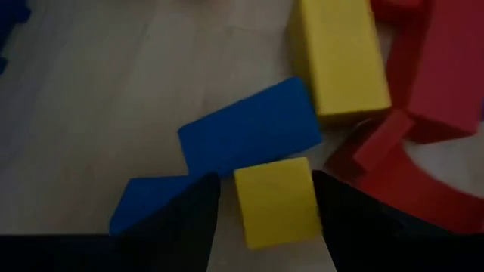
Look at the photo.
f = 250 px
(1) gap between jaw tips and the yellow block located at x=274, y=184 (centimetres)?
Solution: 1.6 cm
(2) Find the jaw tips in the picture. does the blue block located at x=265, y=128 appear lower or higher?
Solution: higher
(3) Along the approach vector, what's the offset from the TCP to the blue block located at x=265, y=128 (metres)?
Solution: 0.007 m
